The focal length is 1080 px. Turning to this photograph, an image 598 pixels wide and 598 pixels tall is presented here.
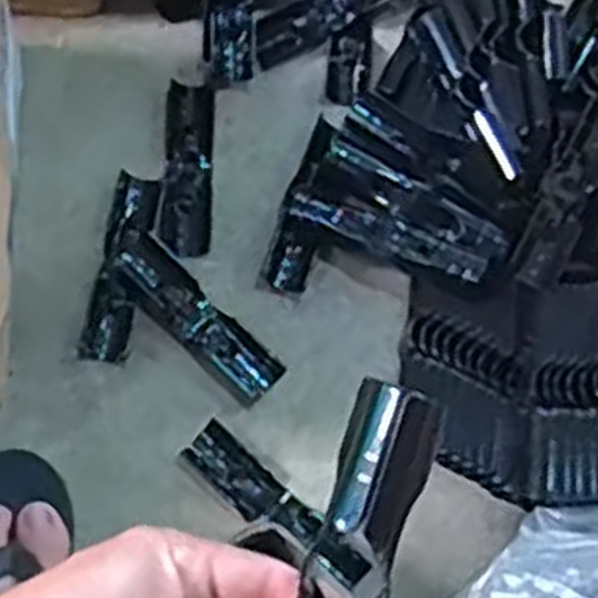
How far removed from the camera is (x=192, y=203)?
73.1cm

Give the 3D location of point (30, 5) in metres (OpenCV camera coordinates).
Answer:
(-0.194, -0.212, 0.753)

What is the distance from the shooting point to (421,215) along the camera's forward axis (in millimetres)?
710

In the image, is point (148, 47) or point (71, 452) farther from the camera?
point (148, 47)

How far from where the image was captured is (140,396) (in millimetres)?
687

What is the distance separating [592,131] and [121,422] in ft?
1.168

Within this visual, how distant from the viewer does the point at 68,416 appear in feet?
2.231

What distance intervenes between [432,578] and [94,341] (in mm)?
257

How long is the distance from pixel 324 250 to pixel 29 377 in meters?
0.214

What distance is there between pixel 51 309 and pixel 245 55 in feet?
0.755

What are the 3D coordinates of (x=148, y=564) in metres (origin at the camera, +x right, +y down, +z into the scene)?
(-0.051, 0.089, 0.363)

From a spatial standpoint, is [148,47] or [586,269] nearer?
[586,269]

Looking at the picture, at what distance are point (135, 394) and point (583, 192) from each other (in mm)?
310

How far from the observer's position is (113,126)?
740 mm

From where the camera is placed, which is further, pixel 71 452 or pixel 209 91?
pixel 209 91

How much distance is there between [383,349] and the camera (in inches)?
27.93

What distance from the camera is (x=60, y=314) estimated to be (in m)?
0.696

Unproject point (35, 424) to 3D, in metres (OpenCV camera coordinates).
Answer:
(-0.168, 0.080, 0.677)

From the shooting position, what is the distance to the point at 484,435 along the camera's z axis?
0.672m

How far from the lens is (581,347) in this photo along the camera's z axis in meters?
0.666

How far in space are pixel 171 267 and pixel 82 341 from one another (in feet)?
0.252
